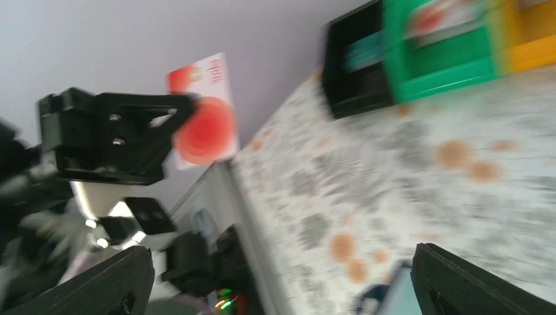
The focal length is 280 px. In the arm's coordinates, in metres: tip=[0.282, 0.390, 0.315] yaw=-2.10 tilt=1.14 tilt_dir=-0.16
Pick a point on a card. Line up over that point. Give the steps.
Card: pixel (205, 139)
Where the gripper would land: (469, 314)
Offset right in the image ≈ -0.091 m
Offset up in the image ≈ 0.104 m
Image right, in the arm's axes = (cos(yaw), sin(yaw)) = (cos(-2.10), sin(-2.10)) = (-0.505, -0.863)
Image up, in the arm's axes = (-sin(yaw), cos(yaw)) = (0.863, -0.505)
Move = offset right * image right + offset up * image up = -0.091 * (-0.505, -0.863) + 0.104 * (0.863, -0.505) = (0.136, 0.026) m
Target = tip + move = (0.282, 0.390) + (0.136, 0.026) = (0.418, 0.416) m
Length of the move = sqrt(0.136^2 + 0.026^2) = 0.138 m
Lined up before the move (within 0.02 m)? 0.138 >= 0.02, so no
